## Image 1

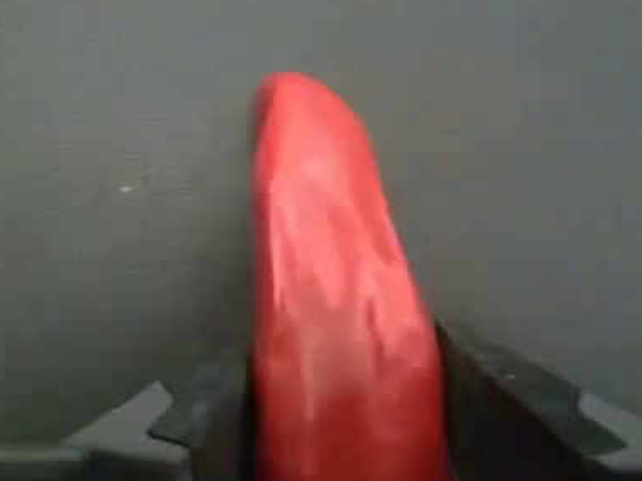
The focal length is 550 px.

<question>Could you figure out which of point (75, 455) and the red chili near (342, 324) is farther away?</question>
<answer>Looking at point (75, 455) and the red chili near (342, 324), the one further back is the red chili near (342, 324).</answer>
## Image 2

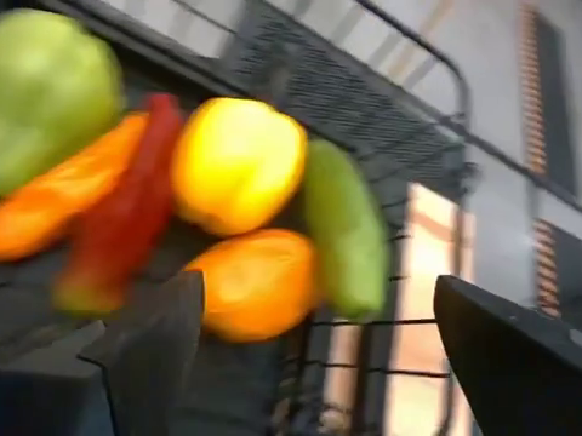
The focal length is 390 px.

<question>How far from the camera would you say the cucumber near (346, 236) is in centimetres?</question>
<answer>In this image, the depth of the cucumber near (346, 236) is roughly 21 cm.</answer>
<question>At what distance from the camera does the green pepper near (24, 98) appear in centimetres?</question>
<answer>The z-distance from the camera to the green pepper near (24, 98) is 19 cm.</answer>
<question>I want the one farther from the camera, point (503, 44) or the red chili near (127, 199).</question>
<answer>Between point (503, 44) and the red chili near (127, 199), the more distant from the lens is point (503, 44).</answer>
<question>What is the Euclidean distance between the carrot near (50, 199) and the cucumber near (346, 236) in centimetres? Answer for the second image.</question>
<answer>The real-world distance between the carrot near (50, 199) and the cucumber near (346, 236) is approximately 15 cm.</answer>
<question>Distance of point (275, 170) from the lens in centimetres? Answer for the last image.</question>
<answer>Point (275, 170) lies at roughly 23 cm from the camera.</answer>
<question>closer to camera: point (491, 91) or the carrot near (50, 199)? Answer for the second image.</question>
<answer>Comparing how far point (491, 91) and the carrot near (50, 199) are from the camera, the nearer is the carrot near (50, 199).</answer>
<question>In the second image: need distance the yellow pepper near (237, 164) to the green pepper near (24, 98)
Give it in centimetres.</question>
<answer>Measured in 3D, the distance from the yellow pepper near (237, 164) to the green pepper near (24, 98) is 11 cm.</answer>
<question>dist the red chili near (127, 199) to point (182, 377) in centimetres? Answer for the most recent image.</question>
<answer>Between the red chili near (127, 199) and point (182, 377), the distance is 13 cm.</answer>
